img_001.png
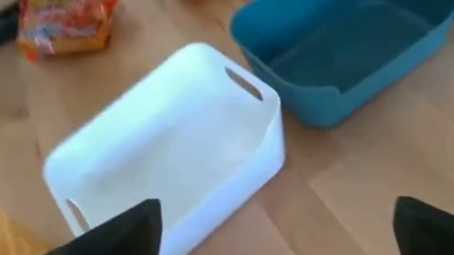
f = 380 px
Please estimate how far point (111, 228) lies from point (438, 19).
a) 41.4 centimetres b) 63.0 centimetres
a) 41.4 centimetres
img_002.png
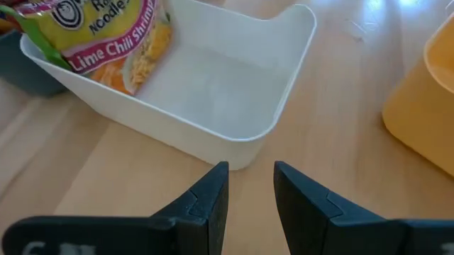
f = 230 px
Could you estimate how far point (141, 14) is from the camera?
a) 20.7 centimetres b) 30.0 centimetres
a) 20.7 centimetres
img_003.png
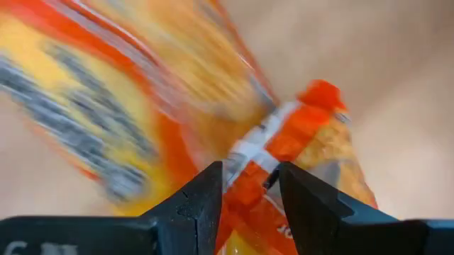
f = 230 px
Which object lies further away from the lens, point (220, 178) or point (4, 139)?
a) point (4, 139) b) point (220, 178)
a) point (4, 139)
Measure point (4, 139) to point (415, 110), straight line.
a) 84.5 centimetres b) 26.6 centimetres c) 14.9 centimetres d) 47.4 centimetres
b) 26.6 centimetres
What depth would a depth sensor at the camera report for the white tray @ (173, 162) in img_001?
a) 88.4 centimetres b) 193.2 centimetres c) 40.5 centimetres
c) 40.5 centimetres
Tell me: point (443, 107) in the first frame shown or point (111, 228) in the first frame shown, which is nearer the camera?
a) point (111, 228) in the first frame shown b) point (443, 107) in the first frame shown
a) point (111, 228) in the first frame shown
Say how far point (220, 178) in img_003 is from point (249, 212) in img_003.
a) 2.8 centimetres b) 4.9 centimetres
a) 2.8 centimetres
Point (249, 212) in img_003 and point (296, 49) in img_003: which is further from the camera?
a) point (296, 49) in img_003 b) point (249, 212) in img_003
a) point (296, 49) in img_003
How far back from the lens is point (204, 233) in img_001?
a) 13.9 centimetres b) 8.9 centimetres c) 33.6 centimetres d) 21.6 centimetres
c) 33.6 centimetres
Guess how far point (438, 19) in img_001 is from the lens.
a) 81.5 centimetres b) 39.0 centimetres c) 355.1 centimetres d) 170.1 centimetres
b) 39.0 centimetres
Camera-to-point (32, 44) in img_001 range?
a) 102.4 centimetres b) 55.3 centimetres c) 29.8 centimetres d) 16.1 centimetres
b) 55.3 centimetres
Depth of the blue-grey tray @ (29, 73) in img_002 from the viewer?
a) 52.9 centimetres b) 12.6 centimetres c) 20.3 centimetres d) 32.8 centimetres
c) 20.3 centimetres
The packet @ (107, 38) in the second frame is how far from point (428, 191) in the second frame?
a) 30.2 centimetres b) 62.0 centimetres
a) 30.2 centimetres
